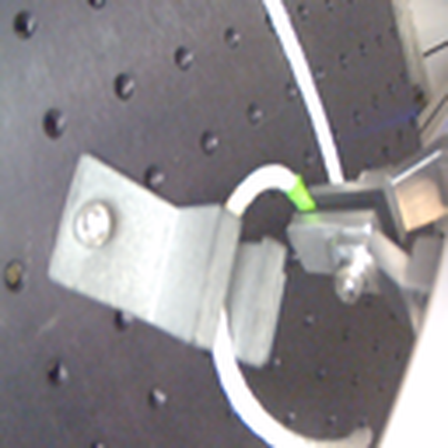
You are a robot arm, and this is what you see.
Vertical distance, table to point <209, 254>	0.027 meters
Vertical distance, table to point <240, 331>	0.021 meters
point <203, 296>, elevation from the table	0.028 meters
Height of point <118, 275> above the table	0.000 meters
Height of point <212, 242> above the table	0.027 meters
